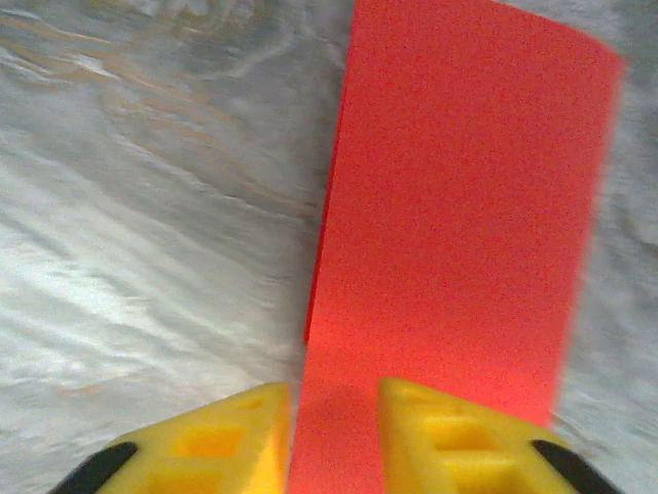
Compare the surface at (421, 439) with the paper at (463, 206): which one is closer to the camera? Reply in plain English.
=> The surface at (421, 439), by the look of it.
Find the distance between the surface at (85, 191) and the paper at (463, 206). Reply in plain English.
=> Approximately 110 mm.
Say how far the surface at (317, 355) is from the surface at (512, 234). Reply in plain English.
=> My estimate is 74 mm.
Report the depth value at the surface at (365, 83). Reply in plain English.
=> The surface at (365, 83) sits about 116 mm away.
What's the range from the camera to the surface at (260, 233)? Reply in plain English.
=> Approximately 120 mm.
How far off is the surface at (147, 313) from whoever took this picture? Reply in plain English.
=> Estimated at 117 mm.
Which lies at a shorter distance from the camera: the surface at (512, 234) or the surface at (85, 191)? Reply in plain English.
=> Closer: the surface at (85, 191)
